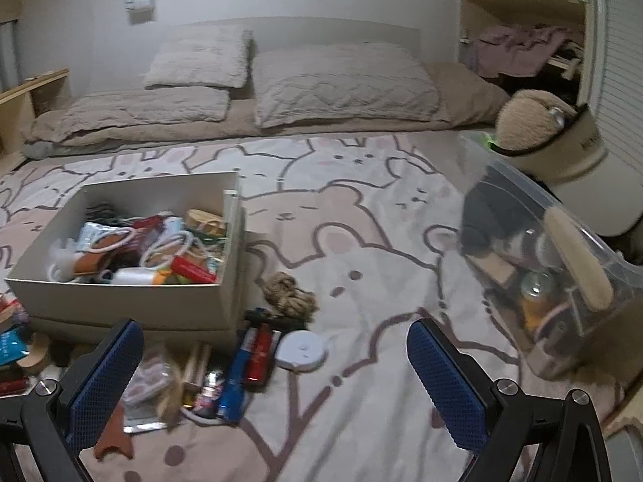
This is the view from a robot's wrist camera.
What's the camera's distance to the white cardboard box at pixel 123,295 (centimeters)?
The white cardboard box at pixel 123,295 sits about 29.6 cm away.

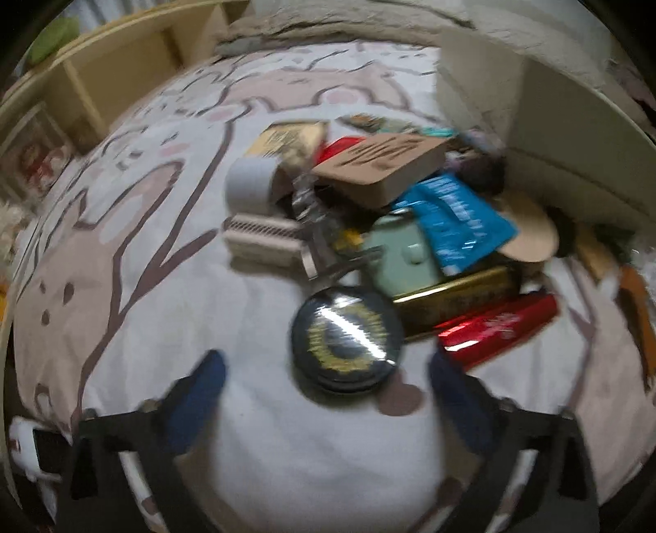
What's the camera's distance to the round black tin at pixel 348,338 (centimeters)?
The round black tin at pixel 348,338 sits about 9.7 cm away.

